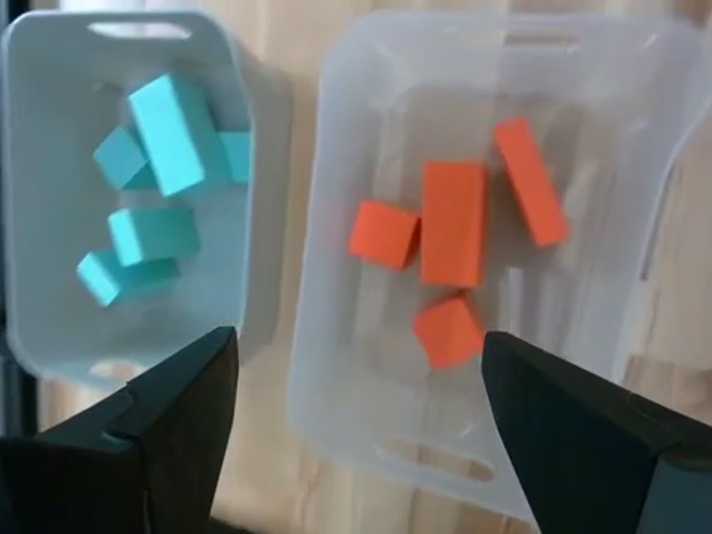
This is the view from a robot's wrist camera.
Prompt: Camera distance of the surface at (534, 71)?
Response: It's roughly 25.0 centimetres from the lens.

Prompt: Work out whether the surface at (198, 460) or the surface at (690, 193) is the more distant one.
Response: Looks like the surface at (690, 193).

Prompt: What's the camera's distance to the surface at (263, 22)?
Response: Depth: 28.4 centimetres.

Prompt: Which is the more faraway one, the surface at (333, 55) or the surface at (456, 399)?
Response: I think the surface at (456, 399).

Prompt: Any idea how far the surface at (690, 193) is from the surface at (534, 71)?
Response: Looks like 9.7 centimetres.

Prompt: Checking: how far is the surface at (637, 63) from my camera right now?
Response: About 23.8 centimetres.

